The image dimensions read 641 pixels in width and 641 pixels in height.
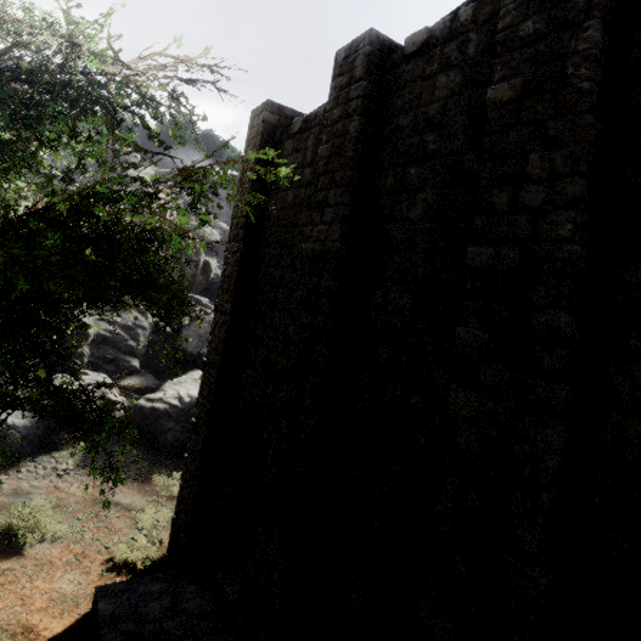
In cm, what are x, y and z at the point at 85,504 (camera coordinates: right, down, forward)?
(-708, 540, 1522)

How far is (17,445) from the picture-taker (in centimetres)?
1664

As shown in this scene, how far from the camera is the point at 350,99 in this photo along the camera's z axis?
26.4 ft

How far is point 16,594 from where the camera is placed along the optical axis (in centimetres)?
1133

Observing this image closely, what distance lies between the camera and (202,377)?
1329 centimetres

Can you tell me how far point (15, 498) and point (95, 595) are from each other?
5586 mm

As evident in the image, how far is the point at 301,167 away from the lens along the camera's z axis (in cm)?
1047

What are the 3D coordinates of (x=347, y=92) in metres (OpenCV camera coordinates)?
(0.51, -4.34, 8.18)

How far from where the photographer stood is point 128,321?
2335 cm

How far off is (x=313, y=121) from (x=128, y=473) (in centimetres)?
1367

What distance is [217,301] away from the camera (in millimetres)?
13185

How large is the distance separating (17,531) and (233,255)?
873 cm

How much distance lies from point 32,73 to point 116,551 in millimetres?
12515

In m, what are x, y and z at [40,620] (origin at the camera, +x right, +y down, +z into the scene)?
(-5.73, 6.06, 10.73)

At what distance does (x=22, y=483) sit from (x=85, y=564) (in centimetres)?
454

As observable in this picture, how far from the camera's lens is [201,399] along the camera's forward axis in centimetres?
1312

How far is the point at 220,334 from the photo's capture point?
12.6 m
